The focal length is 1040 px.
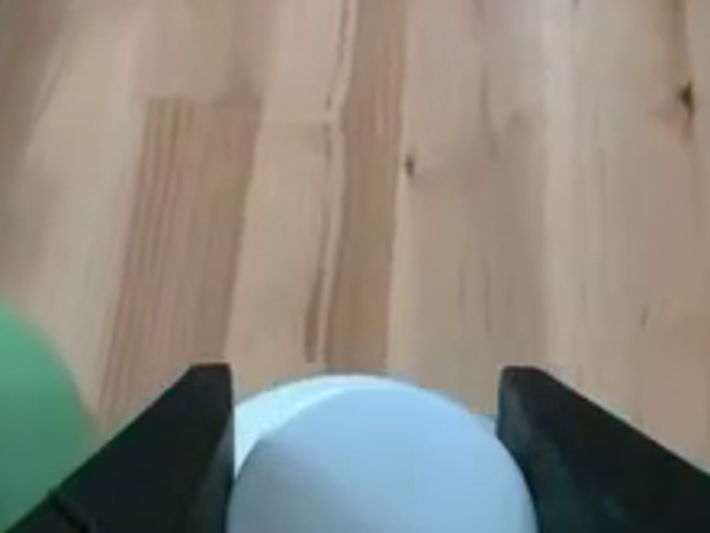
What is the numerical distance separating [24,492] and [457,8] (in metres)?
0.27

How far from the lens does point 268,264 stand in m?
0.31

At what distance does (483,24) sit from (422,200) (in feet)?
0.25

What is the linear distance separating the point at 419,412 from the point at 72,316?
0.725ft

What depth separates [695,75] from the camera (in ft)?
1.13

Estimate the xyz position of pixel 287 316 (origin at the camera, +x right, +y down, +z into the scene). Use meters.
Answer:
(-0.020, 0.014, 0.300)

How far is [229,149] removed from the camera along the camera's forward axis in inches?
12.96

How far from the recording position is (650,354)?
0.29 m

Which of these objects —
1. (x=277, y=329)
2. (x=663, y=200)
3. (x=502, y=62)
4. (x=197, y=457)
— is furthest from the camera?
(x=502, y=62)

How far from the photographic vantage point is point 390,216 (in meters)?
0.32

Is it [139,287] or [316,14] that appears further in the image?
[316,14]

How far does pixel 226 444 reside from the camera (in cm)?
9.1

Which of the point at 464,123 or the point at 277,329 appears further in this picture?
the point at 464,123

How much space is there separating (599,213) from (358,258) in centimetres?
7.4

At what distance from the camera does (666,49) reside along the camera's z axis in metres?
0.35

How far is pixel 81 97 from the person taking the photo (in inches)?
13.32

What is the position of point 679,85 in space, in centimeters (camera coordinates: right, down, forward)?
(10.4, -5.9, 34.3)

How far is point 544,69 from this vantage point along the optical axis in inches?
13.61

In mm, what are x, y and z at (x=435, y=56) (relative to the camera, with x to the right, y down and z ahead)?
(26, -70, 349)

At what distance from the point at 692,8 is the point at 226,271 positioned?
0.18 metres

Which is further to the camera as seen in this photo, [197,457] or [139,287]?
[139,287]

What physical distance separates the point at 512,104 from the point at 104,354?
15.1 cm

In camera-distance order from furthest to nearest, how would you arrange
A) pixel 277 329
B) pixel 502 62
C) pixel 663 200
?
pixel 502 62 → pixel 663 200 → pixel 277 329
